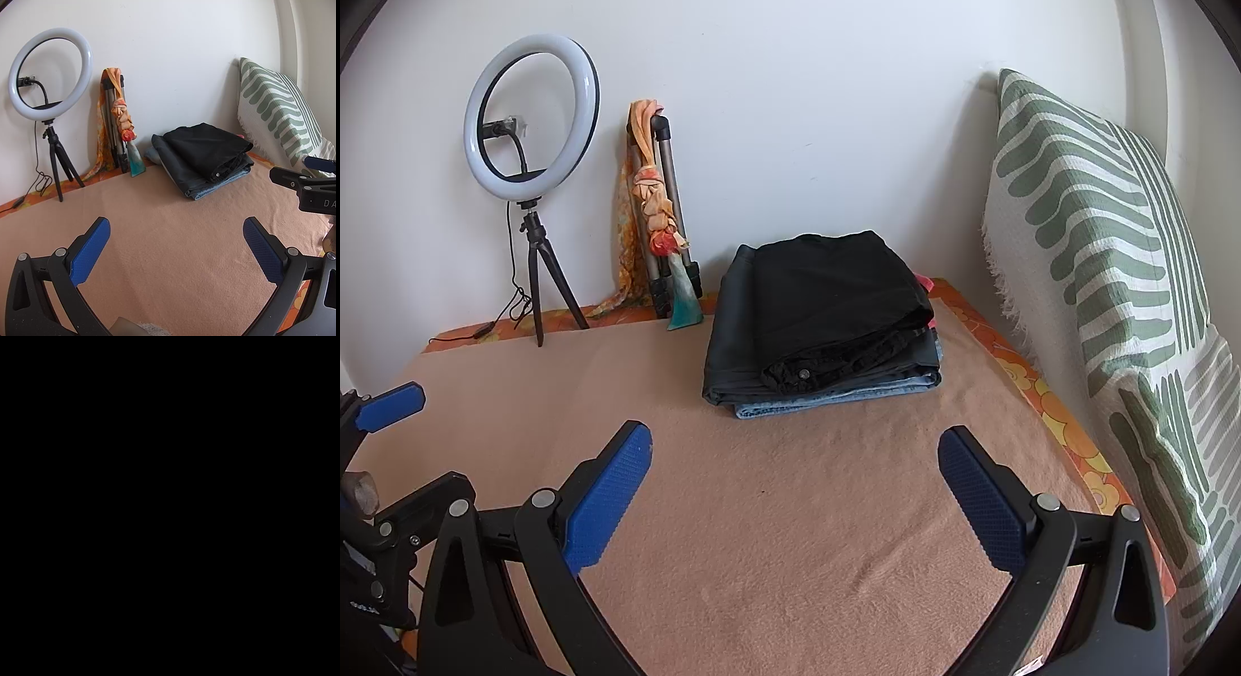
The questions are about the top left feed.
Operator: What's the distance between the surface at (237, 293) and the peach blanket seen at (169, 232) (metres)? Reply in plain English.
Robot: ~0.165 m
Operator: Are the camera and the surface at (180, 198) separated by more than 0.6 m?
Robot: nope
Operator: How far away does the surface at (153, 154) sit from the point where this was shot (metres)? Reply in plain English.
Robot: 0.481 m, roughly.
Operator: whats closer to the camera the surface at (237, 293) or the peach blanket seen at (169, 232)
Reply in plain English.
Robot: It looks like the surface at (237, 293) is nearer.
